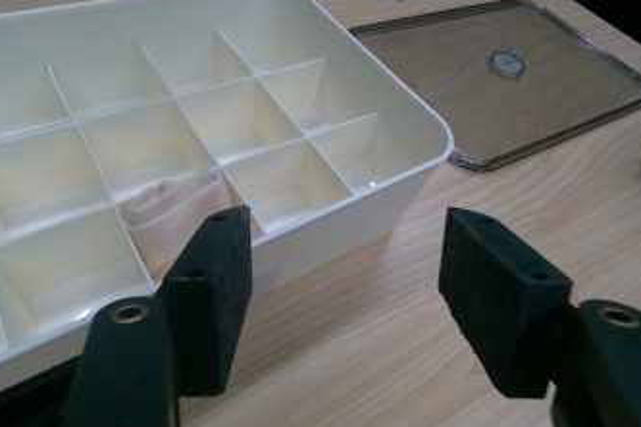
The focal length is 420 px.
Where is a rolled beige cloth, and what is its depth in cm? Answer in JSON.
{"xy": [174, 216], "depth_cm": 19.8}
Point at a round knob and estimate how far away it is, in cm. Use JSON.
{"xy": [507, 64], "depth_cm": 42.1}
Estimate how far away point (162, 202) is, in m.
0.196
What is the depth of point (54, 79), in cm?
25.5
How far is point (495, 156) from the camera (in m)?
0.342
